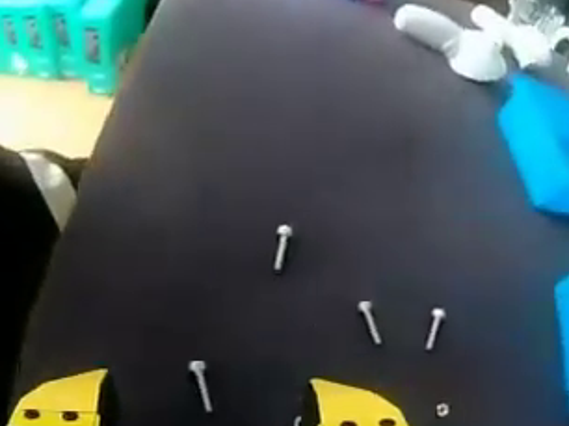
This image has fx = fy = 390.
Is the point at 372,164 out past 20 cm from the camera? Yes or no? Yes.
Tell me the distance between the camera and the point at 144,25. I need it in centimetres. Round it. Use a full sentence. The point at 144,25 is at a depth of 129 cm.
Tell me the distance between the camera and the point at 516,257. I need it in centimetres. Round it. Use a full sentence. From the lens, the point at 516,257 is about 27 cm away.
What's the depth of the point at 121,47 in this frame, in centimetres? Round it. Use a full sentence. The distance between the lens and the point at 121,47 is 112 cm.
